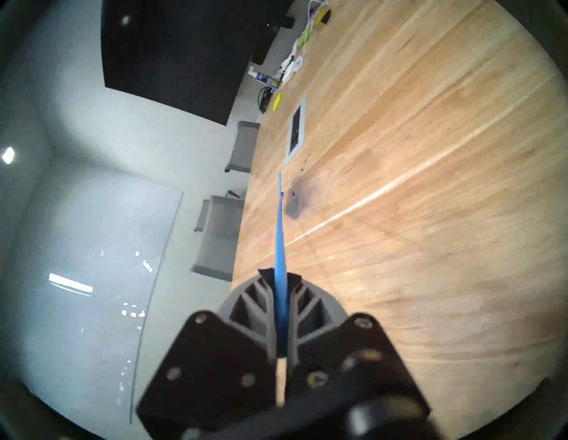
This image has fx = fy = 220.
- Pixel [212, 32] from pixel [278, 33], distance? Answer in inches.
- About 14.5 inches.
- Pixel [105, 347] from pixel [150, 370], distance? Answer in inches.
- About 20.5 inches.
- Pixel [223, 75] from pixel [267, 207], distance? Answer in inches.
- About 41.0 inches.
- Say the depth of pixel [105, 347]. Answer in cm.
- About 178.8 centimeters.
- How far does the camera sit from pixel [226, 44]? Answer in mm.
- About 1069 millimeters.
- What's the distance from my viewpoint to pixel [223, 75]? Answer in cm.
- About 123.9 centimeters from the camera.
